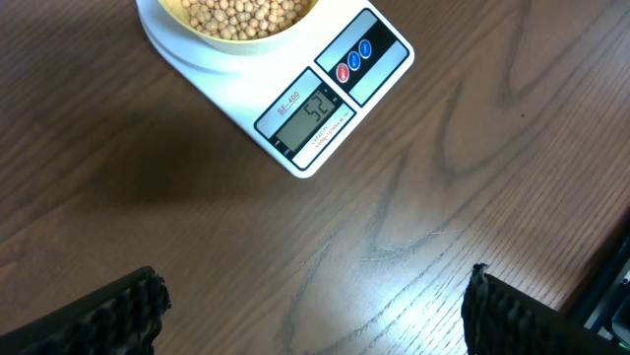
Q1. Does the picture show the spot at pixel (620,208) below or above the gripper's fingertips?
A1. In the picture, the spot at pixel (620,208) is above the gripper's fingertips.

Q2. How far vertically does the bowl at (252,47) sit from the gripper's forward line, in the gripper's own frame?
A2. 5.5 centimeters up.

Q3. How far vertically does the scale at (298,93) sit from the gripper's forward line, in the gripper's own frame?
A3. 1.9 centimeters up.

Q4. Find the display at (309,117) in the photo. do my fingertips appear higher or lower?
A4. The fingertips are lower in the photo.

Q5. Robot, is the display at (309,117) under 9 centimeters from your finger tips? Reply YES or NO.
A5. NO

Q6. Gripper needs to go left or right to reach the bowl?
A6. The answer is left.

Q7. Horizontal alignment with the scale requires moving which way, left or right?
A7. Should be left.

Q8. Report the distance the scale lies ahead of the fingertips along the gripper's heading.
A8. The scale is 19.3 centimeters ahead.

